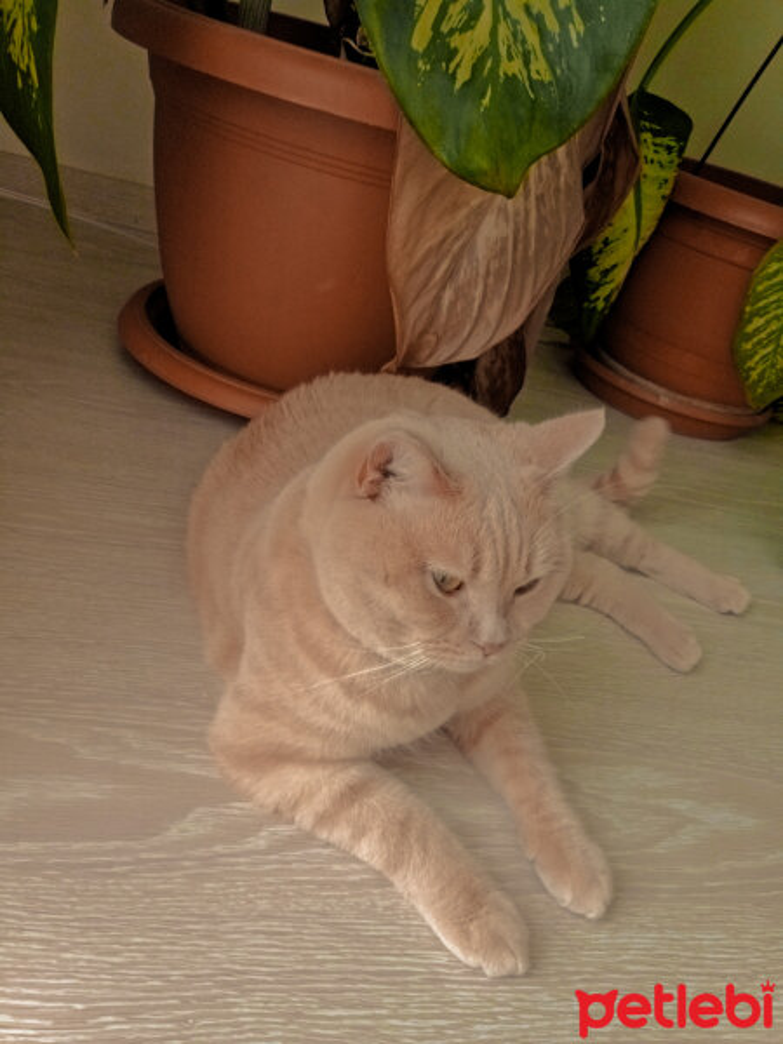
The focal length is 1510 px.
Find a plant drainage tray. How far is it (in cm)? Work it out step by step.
Pixel: (181, 361)
Opposite edges: (122, 308), (253, 416)
Size in pixels = sqrt((253 - 122)^2 + (416 - 308)^2) = 170 px
True size ≈ 14.7 cm
Depth = focal length * true size / size in pixels = 1510 * 14.7 / 170 = 130.6 cm
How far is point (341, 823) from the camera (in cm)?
94.1
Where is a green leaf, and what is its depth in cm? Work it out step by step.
Pixel: (634, 209)
Opposite edges: (583, 336), (674, 105)
Size in pixels = sqrt((674 - 583)^2 + (336 - 105)^2) = 248 px
True size ≈ 23.3 cm
Depth = focal length * true size / size in pixels = 1510 * 23.3 / 248 = 141.9 cm
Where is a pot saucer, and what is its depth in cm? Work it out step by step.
Pixel: (663, 401)
Opposite edges: (576, 369), (759, 427)
Size in pixels = sqrt((759 - 576)^2 + (427 - 369)^2) = 192 px
True size ≈ 19.7 cm
Depth = focal length * true size / size in pixels = 1510 * 19.7 / 192 = 154.9 cm
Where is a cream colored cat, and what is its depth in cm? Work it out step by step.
Pixel: (418, 625)
Opposite edges: (381, 380), (470, 964)
Size in pixels = sqrt((470 - 381)^2 + (964 - 380)^2) = 591 px
True size ≈ 37.1 cm
Depth = focal length * true size / size in pixels = 1510 * 37.1 / 591 = 94.8 cm
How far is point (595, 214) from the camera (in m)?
1.28
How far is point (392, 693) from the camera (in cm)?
94.3
